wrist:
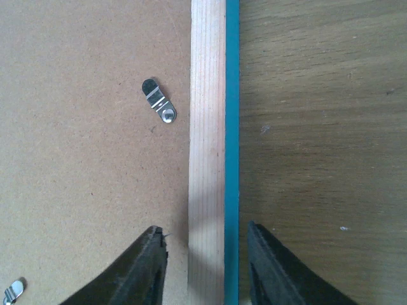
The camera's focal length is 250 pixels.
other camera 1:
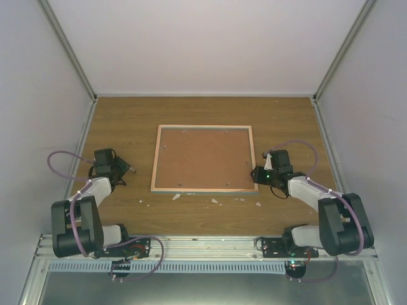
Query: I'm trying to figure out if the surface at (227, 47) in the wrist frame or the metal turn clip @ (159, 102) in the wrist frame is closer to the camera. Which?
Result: the surface at (227, 47) in the wrist frame
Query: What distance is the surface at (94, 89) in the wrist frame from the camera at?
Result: around 13.8 cm
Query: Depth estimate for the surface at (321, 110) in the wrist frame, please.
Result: around 9.6 cm
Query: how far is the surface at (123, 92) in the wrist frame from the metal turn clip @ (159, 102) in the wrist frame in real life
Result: around 2.4 cm
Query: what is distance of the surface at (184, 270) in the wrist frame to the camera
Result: around 11.0 cm
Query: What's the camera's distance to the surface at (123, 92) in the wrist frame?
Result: around 13.1 cm
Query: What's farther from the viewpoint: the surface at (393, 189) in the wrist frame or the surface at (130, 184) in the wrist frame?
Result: the surface at (130, 184) in the wrist frame
